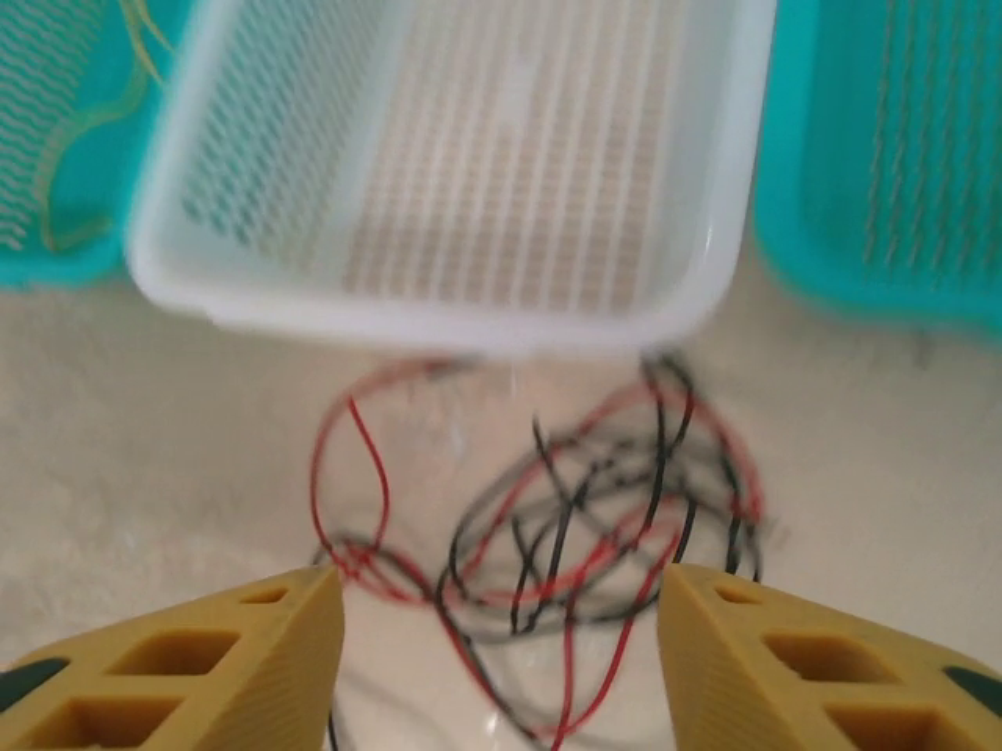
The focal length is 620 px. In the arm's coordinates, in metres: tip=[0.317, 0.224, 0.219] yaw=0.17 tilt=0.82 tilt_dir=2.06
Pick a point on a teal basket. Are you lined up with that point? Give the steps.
Teal basket: at (879, 194)
Where the gripper would land, going straight down: (645, 572)
Error right in the image ≈ 0.117 m
Error up in the image ≈ 0.165 m
Image right, in the arm's axes = (cos(yaw), sin(yaw)) = (cos(0.17), sin(0.17)) = (0.986, 0.169)
Image up, in the arm's axes = (-sin(yaw), cos(yaw)) = (-0.169, 0.986)
Move = error right × image right + error up × image up = 0.117 × (0.986, 0.169) + 0.165 × (-0.169, 0.986) = (0.087, 0.182) m
New position = tip + move = (0.317, 0.224) + (0.087, 0.182) = (0.404, 0.406) m
Length of the move = √(0.087² + 0.182²) = 0.202 m
Lined up (within 0.02 m)? 0.202 ≥ 0.02, so no
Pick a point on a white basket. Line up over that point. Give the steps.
White basket: at (472, 176)
Where the gripper would land, going straight down: (645, 572)
Error right in the image ≈ -0.081 m
Error up in the image ≈ 0.214 m
Image right, in the arm's axes = (cos(yaw), sin(yaw)) = (cos(0.17), sin(0.17)) = (0.986, 0.169)
Image up, in the arm's axes = (-sin(yaw), cos(yaw)) = (-0.169, 0.986)
Move = error right × image right + error up × image up = -0.081 × (0.986, 0.169) + 0.214 × (-0.169, 0.986) = (-0.116, 0.197) m
New position = tip + move = (0.317, 0.224) + (-0.116, 0.197) = (0.201, 0.421) m
Length of the move = √((-0.116)² + 0.197²) = 0.229 m
Lined up before moving (within 0.02 m)? 0.229 ≥ 0.02, so no
